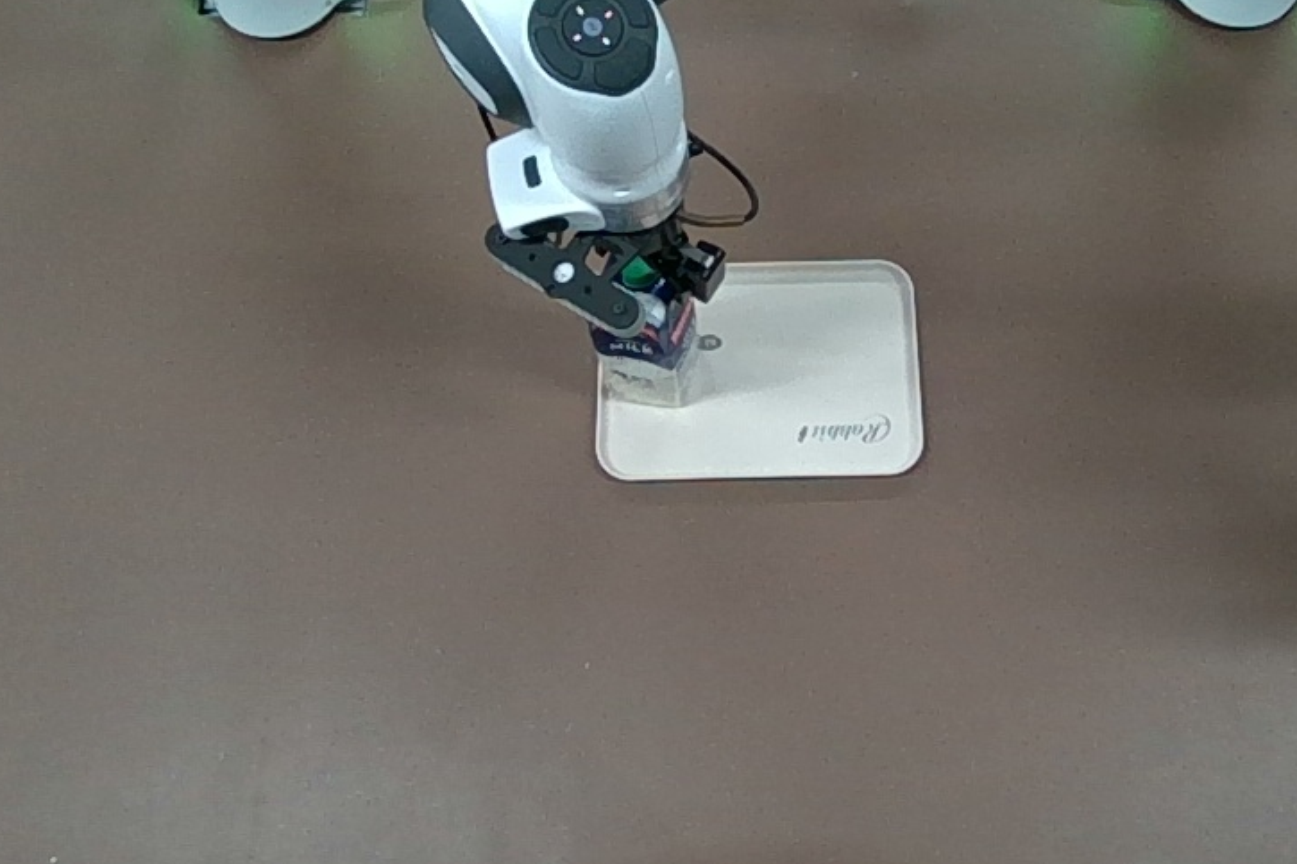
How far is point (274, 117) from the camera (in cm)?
125.2
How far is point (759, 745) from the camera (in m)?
1.017
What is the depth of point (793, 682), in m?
1.033
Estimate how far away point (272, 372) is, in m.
1.151
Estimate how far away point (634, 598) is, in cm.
106.5
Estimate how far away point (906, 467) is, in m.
1.095
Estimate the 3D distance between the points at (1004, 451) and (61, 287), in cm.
94.3
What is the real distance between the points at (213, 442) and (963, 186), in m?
0.779
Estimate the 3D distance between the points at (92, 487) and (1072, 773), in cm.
93.0
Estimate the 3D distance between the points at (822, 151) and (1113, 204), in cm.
30.0
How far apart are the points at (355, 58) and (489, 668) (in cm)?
67.8
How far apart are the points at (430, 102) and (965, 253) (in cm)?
58.4
